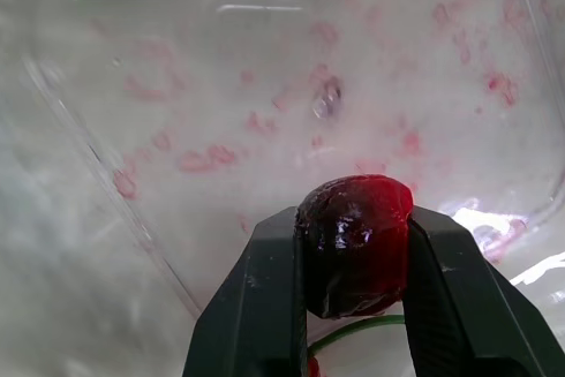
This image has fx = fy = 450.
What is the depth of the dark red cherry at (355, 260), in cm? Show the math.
Physical size ≈ 2.7 cm
Opposite edges: (355, 176), (355, 315)
Size in the image = 315 − 176 = 139 px
Distance from the camera = focal length × physical size / size in the image = 450 × 2.7 / 139 = 8.7 cm
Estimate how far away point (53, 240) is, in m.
0.103
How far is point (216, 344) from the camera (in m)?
0.062
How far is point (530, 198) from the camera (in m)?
0.115
